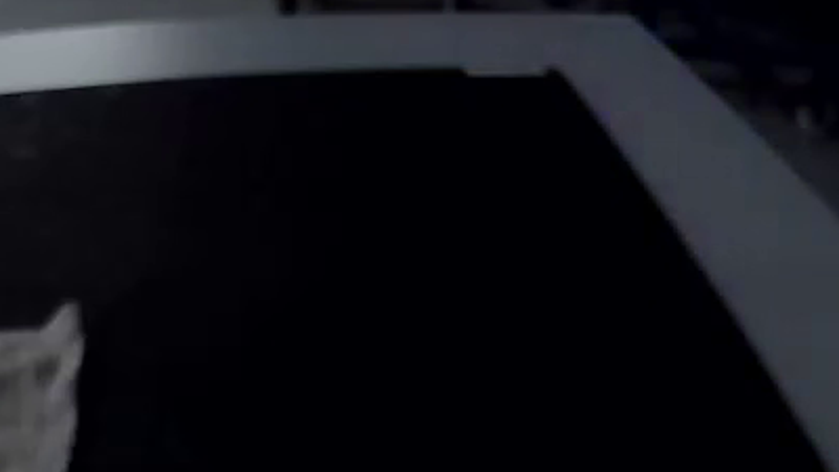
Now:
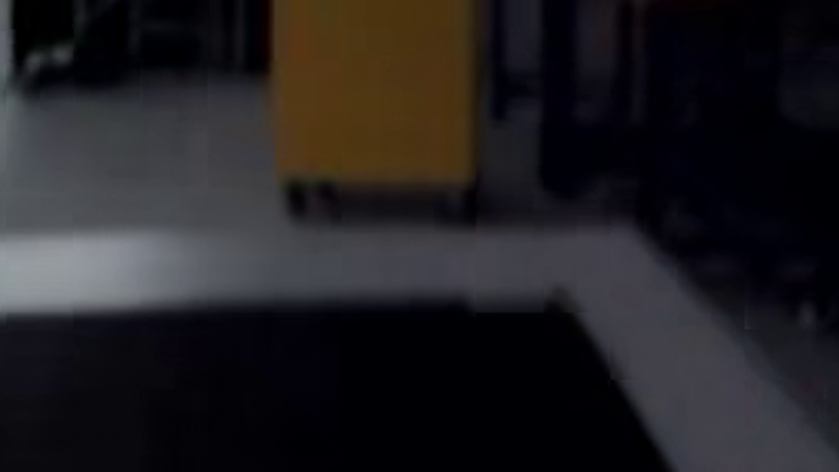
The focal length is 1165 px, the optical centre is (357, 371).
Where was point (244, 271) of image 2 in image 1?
[233, 47]
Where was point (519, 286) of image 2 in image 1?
[512, 58]
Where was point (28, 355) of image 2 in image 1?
[13, 130]
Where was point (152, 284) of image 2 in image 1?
[140, 61]
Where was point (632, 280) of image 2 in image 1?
[627, 56]
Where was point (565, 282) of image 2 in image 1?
[559, 55]
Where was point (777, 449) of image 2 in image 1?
[778, 213]
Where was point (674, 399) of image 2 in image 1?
[672, 163]
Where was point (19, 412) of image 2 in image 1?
[3, 181]
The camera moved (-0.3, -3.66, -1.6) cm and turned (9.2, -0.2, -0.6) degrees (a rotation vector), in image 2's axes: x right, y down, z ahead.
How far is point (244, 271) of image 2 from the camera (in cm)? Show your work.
In image 1: (233, 47)
Lens distortion: too large to triangulate
Depth by eye ≈ 104.7 cm
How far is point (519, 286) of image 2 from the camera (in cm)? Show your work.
In image 1: (512, 58)
Lens distortion: too large to triangulate
Depth by eye ≈ 101.3 cm
